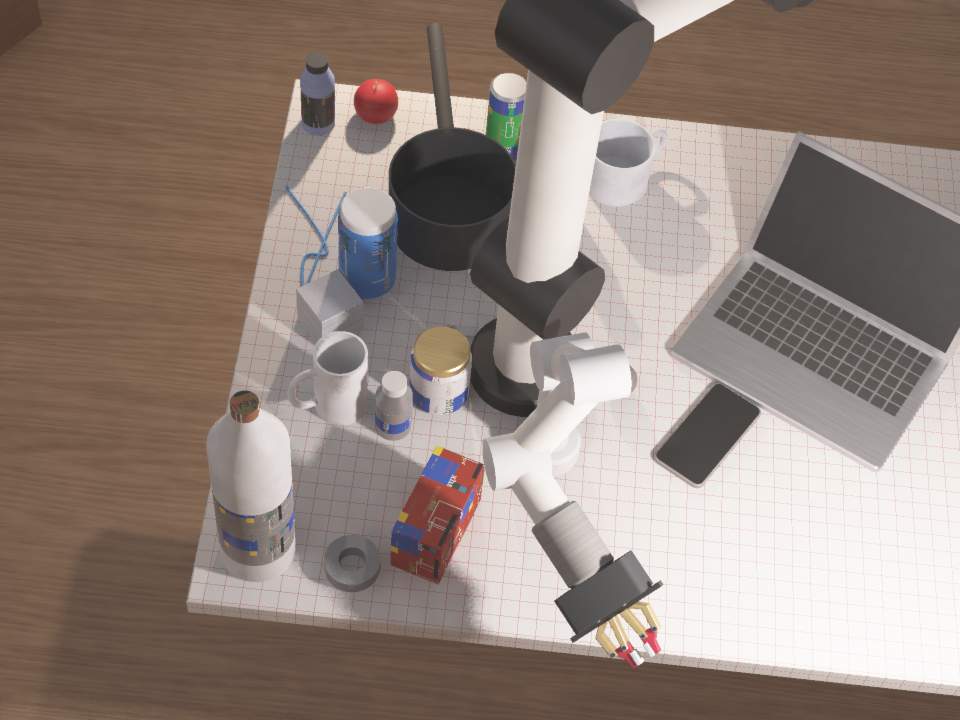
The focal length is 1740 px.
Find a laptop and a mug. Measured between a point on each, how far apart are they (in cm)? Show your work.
Laptop: at (836, 305), depth: about 227.4 cm
Mug: at (624, 161), depth: about 240.6 cm
Gap across the image: about 33.6 cm
Depth gap = 240.6 - 227.4 = 13.2 cm
Total distance = sqrt(gap across the image^2 + depth gap^2) = sqrt(33.6^2 + 13.2^2) = 36.1 cm
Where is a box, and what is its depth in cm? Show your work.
Location: (436, 514)
Edge pixels: (408, 571), (465, 457)
Span in pixels = sqrt((465 - 408)^2 + (571 - 457)^2) = 127 px
True span: about 14.7 cm
Depth = focal length * true span / span in pixels = 1740 * 14.7 / 127 = 201.4 cm
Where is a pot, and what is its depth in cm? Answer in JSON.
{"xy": [448, 182], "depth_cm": 236.5}
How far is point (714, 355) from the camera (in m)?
2.216
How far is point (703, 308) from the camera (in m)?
2.258
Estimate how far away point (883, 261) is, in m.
2.222
